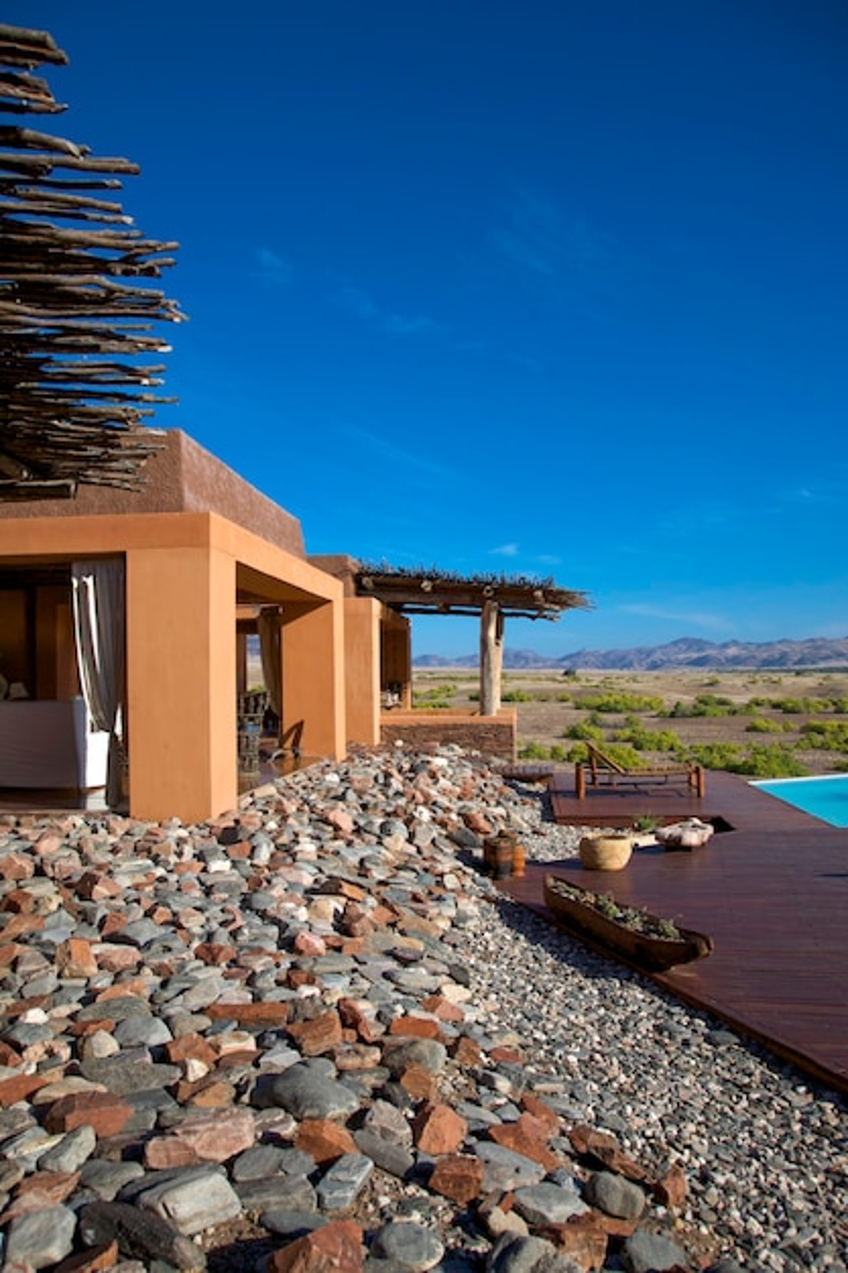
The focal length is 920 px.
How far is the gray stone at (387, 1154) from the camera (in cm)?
333.6
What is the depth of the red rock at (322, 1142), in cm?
332.6
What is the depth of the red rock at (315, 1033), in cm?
419.9
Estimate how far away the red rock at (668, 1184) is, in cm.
348.8
